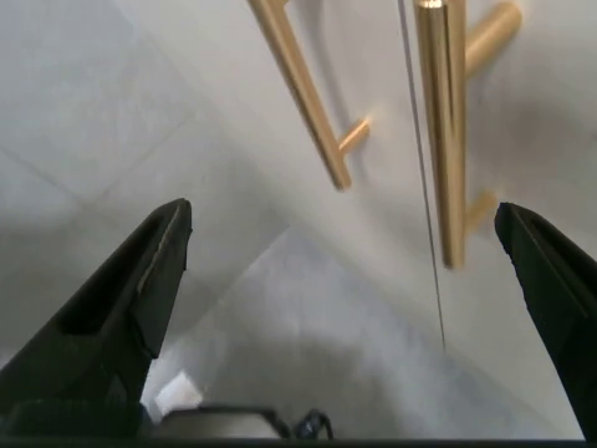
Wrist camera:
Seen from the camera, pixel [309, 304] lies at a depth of 83 centimetres.
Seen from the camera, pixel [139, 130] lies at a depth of 54 centimetres.
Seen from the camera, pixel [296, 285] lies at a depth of 86 centimetres.
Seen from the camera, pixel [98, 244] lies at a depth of 61 centimetres.
